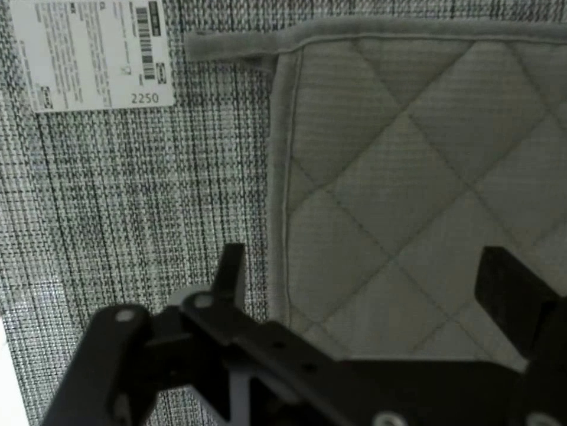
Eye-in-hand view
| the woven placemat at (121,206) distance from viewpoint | 8 in. |
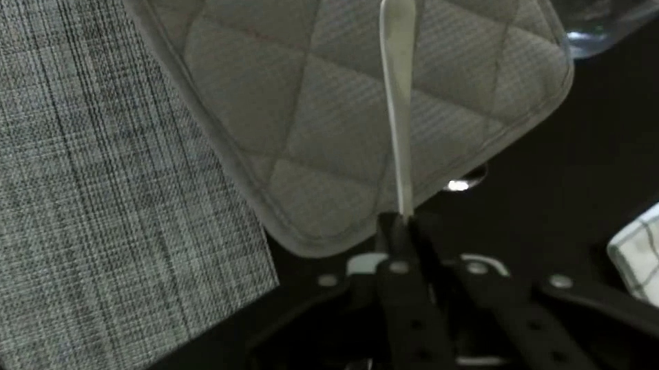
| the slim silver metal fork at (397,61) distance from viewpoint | 7 in. |
